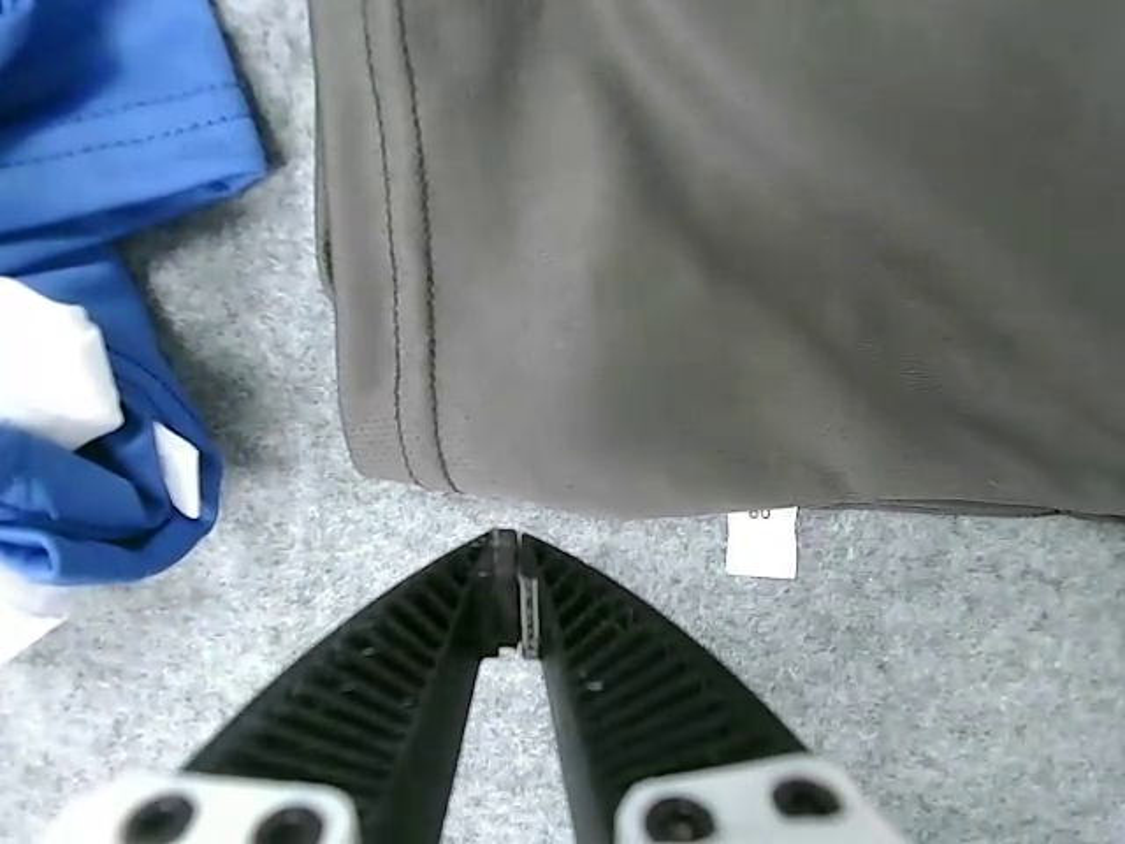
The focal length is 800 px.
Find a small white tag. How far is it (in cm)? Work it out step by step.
Position in the image: (763, 542)
Opposite edges: (726, 543), (797, 543)
Apparent size = 797 − 726 = 71 px
True size ≈ 1.6 cm
Depth = focal length × true size ÷ apparent size = 800 × 1.6 ÷ 71 = 18.0 cm
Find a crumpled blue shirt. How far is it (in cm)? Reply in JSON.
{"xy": [104, 104], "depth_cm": 14.3}
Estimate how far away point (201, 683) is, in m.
0.196
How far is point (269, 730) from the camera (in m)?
0.086
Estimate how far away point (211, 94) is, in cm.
14.7
